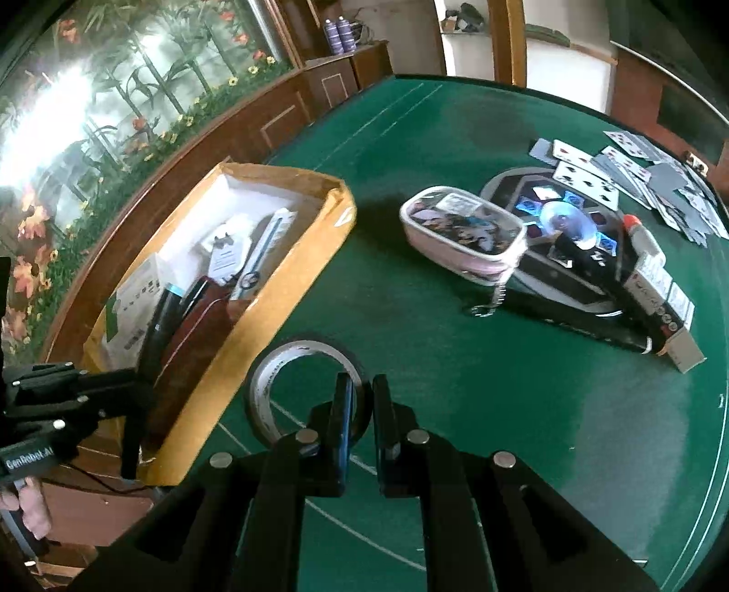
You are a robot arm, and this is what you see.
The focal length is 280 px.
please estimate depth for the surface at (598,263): The image puts the surface at (598,263) at a depth of 16.9 centimetres.
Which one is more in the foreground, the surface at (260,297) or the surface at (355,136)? Of the surface at (260,297) and the surface at (355,136), nearest the camera position is the surface at (260,297).
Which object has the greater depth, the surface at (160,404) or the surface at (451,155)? Comparing the surface at (160,404) with the surface at (451,155), the object at greater depth is the surface at (451,155).
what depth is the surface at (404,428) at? The image puts the surface at (404,428) at a depth of 8.7 centimetres.
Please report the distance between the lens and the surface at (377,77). Looking through the camera, the surface at (377,77) is about 117.0 centimetres away.
